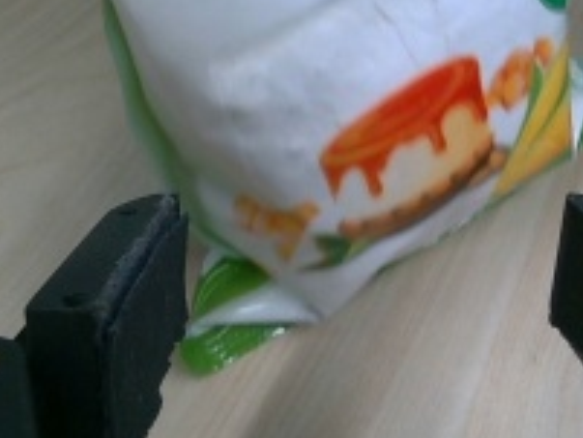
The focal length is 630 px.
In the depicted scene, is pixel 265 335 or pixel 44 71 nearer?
pixel 265 335

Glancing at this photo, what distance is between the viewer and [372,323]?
162mm

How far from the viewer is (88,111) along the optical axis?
185mm

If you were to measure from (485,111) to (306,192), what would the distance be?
1.66 inches

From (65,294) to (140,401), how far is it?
0.017 meters

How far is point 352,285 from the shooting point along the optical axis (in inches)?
5.70

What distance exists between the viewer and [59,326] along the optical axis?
6.6 cm

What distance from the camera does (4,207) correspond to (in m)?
0.165

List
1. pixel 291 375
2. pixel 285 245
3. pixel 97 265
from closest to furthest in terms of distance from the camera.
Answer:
1. pixel 97 265
2. pixel 285 245
3. pixel 291 375

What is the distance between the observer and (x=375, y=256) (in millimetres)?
140

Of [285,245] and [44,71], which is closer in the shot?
[285,245]

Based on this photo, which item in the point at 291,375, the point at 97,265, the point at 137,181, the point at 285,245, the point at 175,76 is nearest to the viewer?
the point at 97,265

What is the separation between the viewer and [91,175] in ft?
0.571

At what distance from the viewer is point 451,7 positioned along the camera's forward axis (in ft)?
0.389

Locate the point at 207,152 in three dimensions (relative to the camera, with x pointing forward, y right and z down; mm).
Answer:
(120, -16, -13)

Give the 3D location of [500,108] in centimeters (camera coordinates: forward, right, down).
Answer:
(13.1, 4.5, -2.4)

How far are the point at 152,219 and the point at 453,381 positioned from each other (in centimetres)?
9.9

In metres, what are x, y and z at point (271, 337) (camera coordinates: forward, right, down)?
(0.156, -0.005, 0.029)

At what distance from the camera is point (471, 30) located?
122 millimetres

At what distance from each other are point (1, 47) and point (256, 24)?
0.394ft

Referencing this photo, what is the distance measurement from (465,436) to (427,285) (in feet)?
0.130

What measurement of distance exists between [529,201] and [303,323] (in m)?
0.083

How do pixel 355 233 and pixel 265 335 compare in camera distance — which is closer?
pixel 355 233
